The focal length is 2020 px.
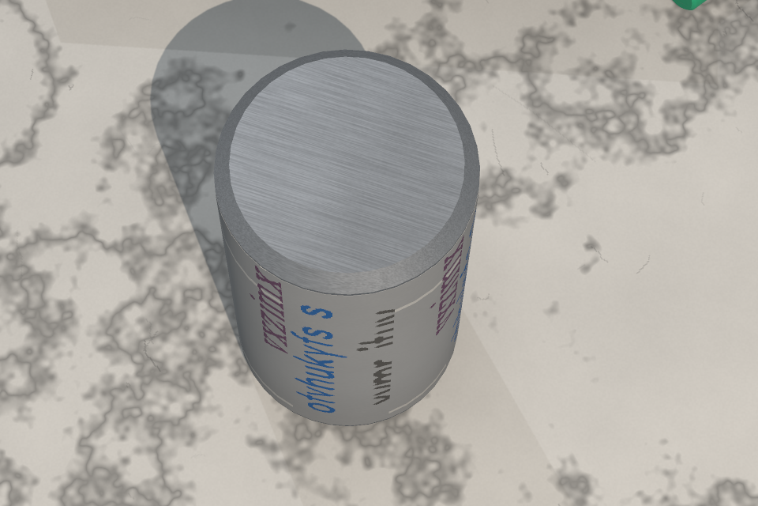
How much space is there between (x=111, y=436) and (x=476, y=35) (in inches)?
6.80

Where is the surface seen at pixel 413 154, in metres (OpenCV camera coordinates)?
(0.008, -0.024, 0.498)

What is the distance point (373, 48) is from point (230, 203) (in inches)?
6.42

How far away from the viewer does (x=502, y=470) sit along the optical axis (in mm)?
595

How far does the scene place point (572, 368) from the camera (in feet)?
1.990

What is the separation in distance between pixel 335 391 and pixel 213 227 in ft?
0.275

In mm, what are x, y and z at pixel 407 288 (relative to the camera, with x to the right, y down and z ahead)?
(7, 9, 496)

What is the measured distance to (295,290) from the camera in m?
0.493

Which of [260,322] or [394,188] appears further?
[260,322]

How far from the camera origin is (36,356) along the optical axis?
0.606 metres

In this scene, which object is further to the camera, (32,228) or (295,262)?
(32,228)

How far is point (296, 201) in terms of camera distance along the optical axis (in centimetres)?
49.3

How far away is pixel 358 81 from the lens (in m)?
0.505

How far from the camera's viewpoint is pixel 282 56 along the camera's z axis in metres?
0.643

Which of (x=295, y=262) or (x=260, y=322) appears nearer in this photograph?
(x=295, y=262)

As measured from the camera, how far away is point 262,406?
23.67 inches

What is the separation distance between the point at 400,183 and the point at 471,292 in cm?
12.5
